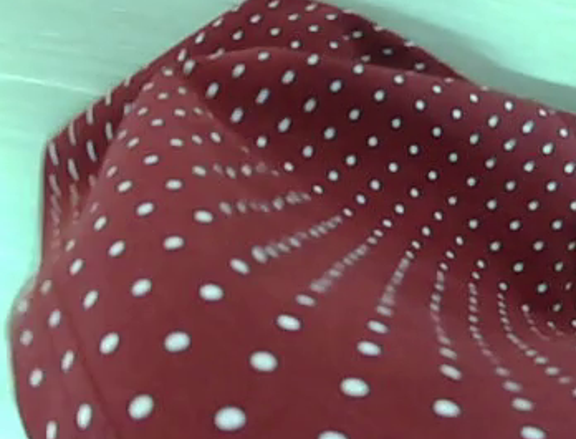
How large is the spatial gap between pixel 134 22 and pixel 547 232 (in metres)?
0.221

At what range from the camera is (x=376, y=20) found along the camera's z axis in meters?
0.336

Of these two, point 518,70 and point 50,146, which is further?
point 518,70

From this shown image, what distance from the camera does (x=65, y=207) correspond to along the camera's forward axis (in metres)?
0.299

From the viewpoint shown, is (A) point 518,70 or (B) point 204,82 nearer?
(B) point 204,82

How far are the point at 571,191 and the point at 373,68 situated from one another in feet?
0.356

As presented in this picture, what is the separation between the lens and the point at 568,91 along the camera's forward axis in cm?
34.7

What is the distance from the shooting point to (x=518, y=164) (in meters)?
0.303

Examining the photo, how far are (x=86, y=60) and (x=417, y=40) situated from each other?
0.543 feet

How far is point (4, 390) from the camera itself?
0.310 metres

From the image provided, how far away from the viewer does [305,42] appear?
0.311 metres

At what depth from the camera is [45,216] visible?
0.308 metres

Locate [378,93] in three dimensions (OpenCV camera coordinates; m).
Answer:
(0.039, -0.054, 0.296)

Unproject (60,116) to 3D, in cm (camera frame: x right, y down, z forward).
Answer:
(-11.1, -4.7, 31.8)

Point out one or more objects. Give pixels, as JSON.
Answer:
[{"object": "cloth", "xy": [391, 310]}]

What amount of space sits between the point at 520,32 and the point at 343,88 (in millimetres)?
119

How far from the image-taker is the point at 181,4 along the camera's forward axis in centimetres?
32.6
